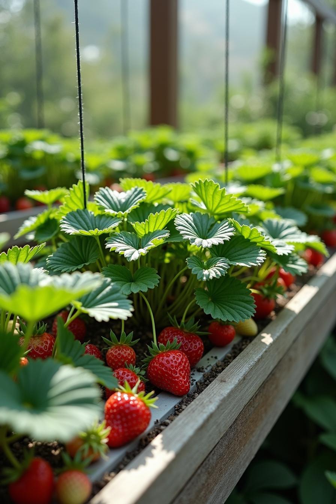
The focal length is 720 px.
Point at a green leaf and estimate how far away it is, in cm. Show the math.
Pixel: (80, 358)
Edges: (57, 335), (114, 387)
Size in pixels = sqrt((114 - 57)**2 + (387 - 335)**2) = 77 px
Real size ~ 4.9 cm
Distance = focal length * real size / size in pixels = 720 * 4.9 / 77 = 45.8 cm
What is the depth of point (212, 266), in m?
0.532
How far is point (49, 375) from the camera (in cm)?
39.9
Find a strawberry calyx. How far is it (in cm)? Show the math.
Pixel: (139, 395)
Edges: (119, 385), (157, 407)
Size in pixels = sqrt((157 - 119)**2 + (407 - 385)**2) = 44 px
Real size ~ 2.8 cm
Distance = focal length * real size / size in pixels = 720 * 2.8 / 44 = 45.8 cm
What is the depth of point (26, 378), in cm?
39.9
